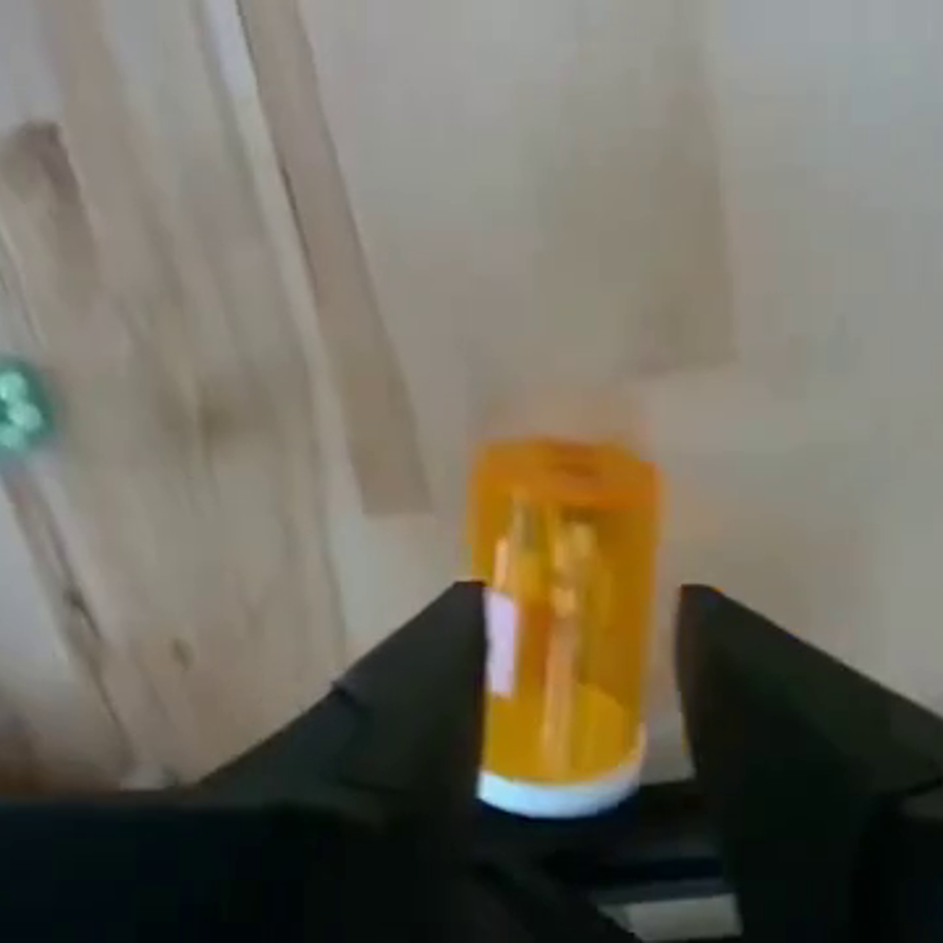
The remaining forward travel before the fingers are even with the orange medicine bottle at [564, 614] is 0.029 m.
